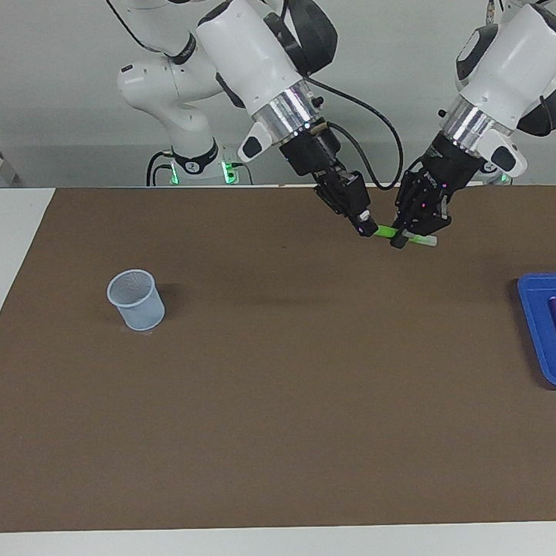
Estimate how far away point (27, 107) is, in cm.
170.8
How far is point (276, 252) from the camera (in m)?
1.116
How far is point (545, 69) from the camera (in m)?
0.560
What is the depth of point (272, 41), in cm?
59.0
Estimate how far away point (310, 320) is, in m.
1.011
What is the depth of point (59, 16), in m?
1.467
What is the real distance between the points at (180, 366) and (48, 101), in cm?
132.1
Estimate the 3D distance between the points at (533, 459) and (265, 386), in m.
0.513
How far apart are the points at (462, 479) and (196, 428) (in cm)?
48.8
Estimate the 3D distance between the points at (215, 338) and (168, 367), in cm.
10.6
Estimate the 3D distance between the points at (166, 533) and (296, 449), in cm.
24.5
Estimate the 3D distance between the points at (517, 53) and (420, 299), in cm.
58.3
